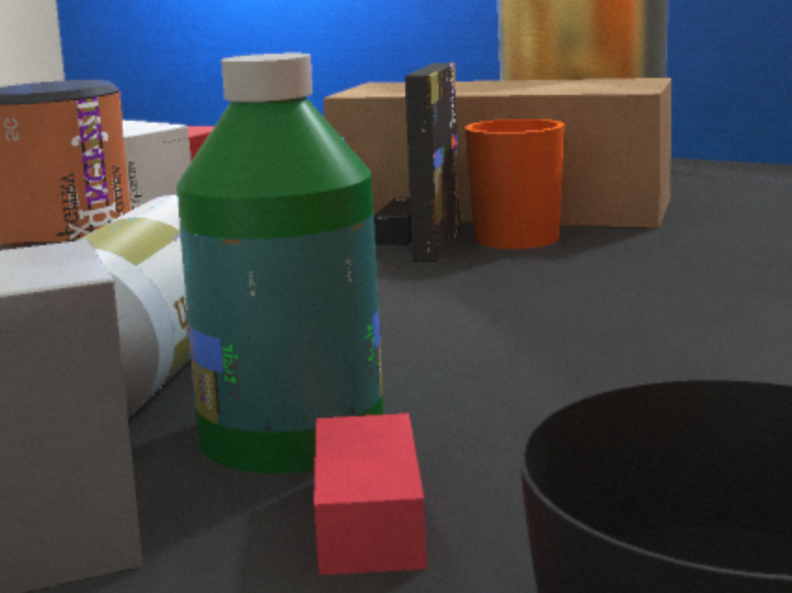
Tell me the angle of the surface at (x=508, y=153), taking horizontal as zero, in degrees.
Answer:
87°
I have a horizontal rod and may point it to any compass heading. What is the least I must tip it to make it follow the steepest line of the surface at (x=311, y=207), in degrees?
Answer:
90°
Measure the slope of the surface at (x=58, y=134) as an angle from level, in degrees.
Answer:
90°
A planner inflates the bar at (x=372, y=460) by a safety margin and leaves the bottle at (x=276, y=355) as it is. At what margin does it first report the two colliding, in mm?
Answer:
7 mm
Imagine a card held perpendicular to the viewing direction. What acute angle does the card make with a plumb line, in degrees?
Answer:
17°
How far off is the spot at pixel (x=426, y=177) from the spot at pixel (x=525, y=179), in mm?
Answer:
60 mm
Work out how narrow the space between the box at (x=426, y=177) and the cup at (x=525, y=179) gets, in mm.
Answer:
8 mm
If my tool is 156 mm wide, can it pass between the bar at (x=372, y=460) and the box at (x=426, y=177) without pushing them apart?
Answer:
yes
